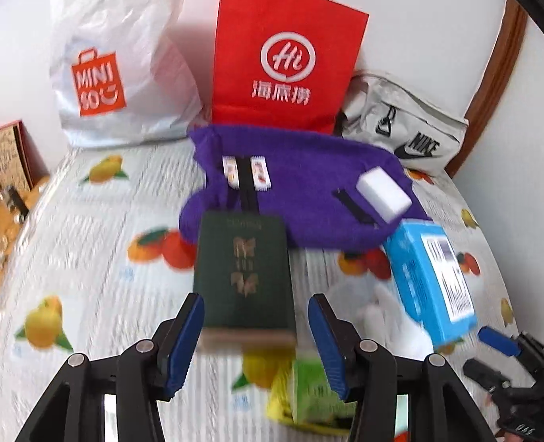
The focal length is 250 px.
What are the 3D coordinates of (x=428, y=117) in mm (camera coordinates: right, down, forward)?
(332, -222, 403)

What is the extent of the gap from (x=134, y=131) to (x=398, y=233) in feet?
1.308

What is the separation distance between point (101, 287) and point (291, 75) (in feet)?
1.286

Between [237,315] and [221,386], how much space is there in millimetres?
80

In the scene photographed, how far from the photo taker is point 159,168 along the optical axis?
325 mm

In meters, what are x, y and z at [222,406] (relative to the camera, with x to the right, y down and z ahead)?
(-0.040, 0.159, 0.162)

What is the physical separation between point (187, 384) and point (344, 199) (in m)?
0.311

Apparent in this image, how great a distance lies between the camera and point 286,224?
10.03 inches

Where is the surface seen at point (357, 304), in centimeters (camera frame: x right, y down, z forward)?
(9.8, 9.3, 25.5)

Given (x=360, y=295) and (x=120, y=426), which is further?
(x=360, y=295)

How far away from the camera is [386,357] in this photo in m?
0.067

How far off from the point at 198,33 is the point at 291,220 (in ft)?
1.307

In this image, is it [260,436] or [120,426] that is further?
[260,436]

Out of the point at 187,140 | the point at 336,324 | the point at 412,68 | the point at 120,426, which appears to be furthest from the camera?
the point at 412,68

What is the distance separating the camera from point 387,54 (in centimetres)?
41.3

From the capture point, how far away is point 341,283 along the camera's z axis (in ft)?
0.878

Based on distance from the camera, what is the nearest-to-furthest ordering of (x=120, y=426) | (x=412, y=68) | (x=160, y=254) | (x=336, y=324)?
(x=120, y=426)
(x=336, y=324)
(x=160, y=254)
(x=412, y=68)

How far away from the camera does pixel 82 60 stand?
0.193m

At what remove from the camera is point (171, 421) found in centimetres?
14.1

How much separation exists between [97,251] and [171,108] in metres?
0.229

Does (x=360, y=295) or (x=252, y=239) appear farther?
(x=360, y=295)

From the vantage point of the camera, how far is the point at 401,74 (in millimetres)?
451

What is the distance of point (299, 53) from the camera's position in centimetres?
31.3
